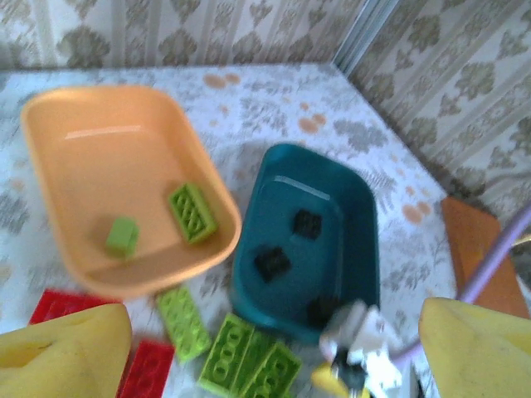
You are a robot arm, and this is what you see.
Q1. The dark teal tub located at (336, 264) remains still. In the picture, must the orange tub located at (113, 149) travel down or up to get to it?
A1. Down

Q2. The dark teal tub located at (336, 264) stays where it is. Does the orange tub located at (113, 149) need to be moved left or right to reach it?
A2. Right

